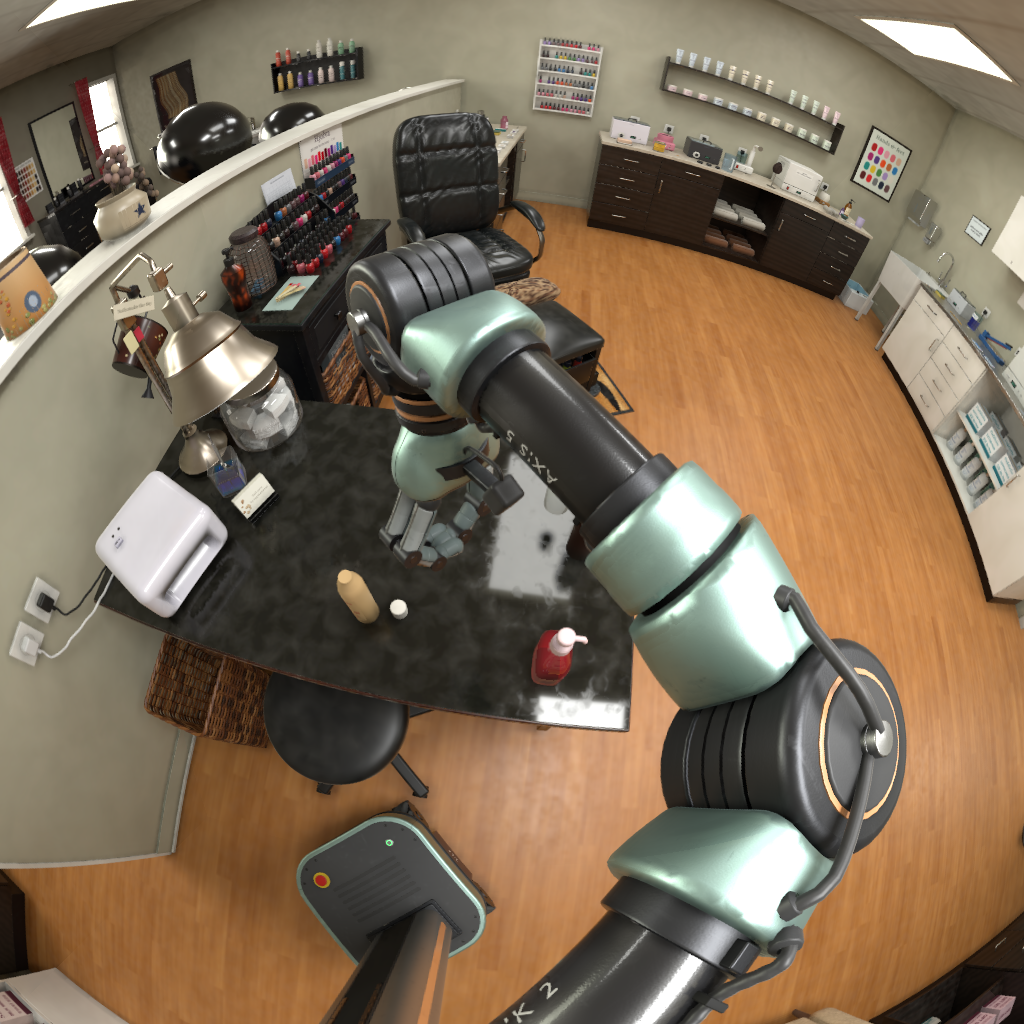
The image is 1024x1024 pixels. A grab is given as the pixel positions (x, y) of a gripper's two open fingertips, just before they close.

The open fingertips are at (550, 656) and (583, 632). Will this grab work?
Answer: Yes

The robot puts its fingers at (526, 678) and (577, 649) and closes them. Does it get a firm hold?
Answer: No

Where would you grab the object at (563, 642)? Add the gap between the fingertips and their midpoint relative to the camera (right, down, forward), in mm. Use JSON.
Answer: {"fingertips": [[549, 626], [585, 659]], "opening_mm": 70, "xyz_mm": [77, 184, 611]}

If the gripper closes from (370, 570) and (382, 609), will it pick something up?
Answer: No

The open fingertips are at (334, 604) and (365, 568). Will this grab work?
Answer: Yes

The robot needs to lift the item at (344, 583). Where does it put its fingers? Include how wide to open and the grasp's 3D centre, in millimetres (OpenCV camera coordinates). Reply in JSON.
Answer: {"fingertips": [[335, 598], [368, 577]], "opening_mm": 61, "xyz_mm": [-245, 116, 653]}

